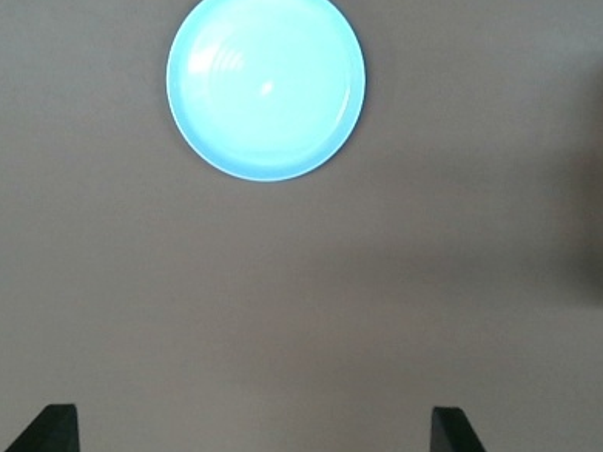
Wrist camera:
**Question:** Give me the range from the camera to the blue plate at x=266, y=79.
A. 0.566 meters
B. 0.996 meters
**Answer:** A.

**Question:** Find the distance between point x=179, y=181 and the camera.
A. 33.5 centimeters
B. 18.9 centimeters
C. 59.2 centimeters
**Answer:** C.

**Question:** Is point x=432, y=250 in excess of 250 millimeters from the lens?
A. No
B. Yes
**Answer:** B.

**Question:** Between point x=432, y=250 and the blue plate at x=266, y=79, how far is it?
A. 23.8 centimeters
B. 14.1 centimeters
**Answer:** A.

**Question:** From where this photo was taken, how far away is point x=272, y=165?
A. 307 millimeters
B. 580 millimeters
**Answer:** B.

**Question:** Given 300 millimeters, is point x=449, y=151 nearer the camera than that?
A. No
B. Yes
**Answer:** A.

